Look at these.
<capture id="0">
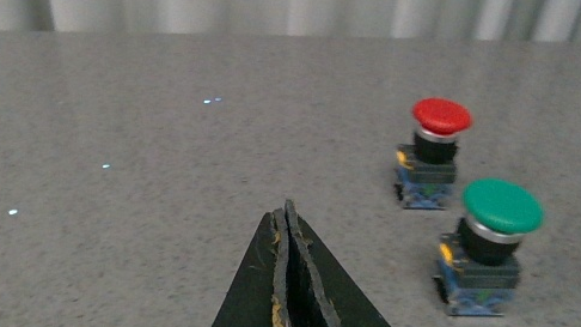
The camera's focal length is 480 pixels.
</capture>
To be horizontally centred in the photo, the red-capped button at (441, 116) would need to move left.
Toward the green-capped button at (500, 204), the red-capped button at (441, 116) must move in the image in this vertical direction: down.
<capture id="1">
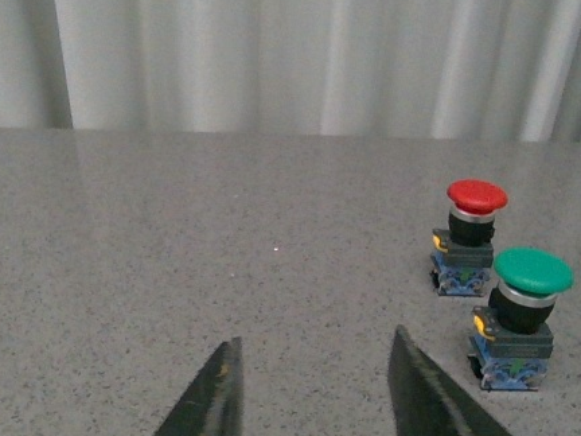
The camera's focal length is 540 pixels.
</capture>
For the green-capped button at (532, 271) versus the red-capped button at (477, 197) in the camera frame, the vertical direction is down.
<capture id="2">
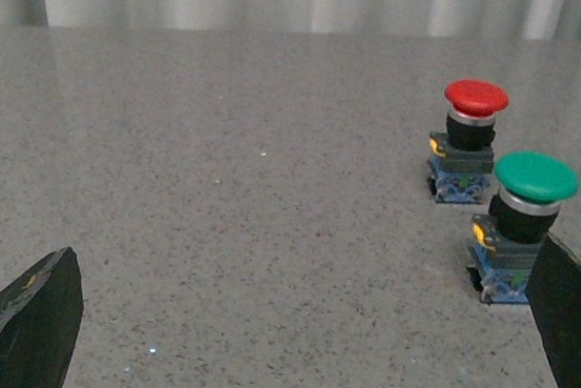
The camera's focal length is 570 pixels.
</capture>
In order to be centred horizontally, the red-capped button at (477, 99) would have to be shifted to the left.
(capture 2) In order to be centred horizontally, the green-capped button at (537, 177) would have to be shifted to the left.
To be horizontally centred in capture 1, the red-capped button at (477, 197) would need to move left.
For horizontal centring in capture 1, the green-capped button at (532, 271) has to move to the left.
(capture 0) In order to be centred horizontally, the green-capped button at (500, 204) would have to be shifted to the left.
